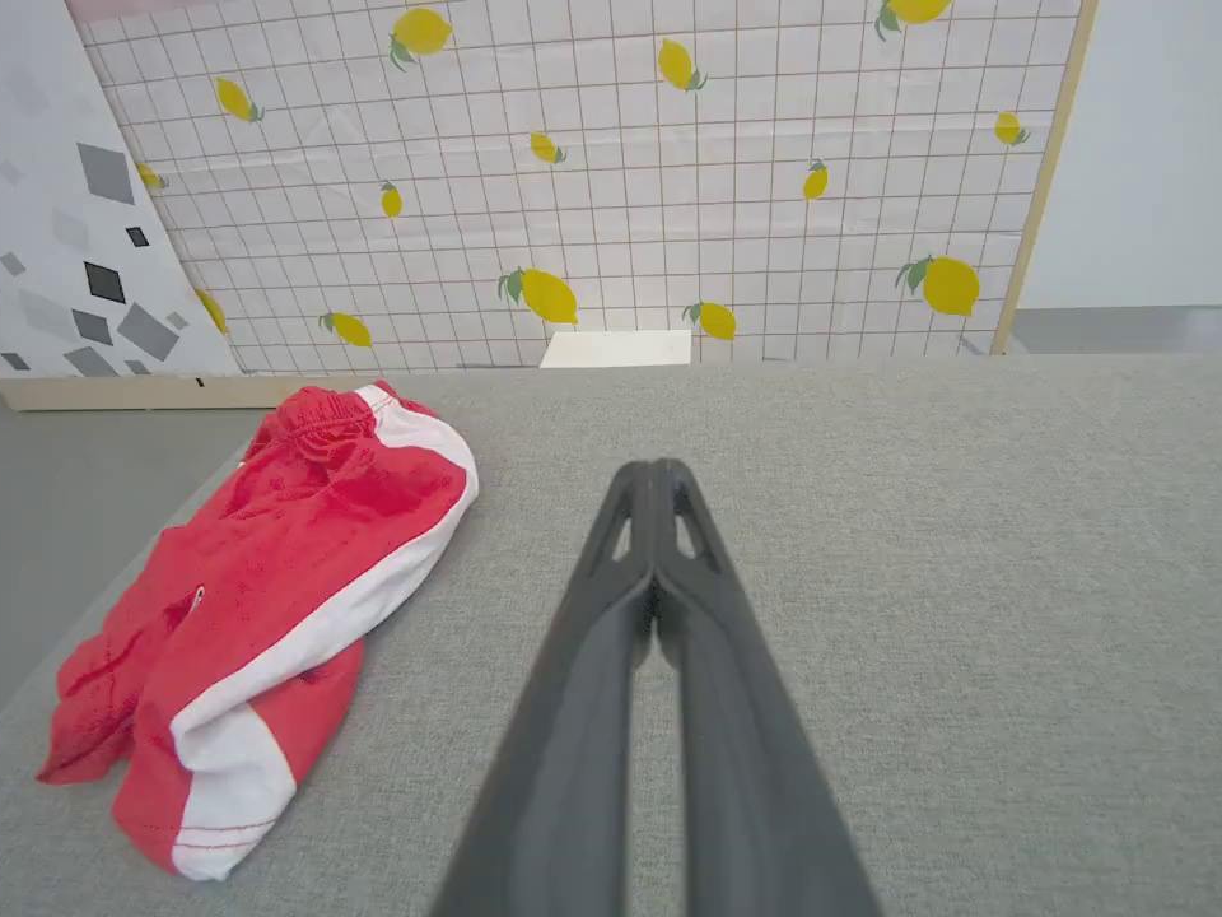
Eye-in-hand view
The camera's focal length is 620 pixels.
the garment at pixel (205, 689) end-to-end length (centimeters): 21
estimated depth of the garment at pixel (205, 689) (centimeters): 21
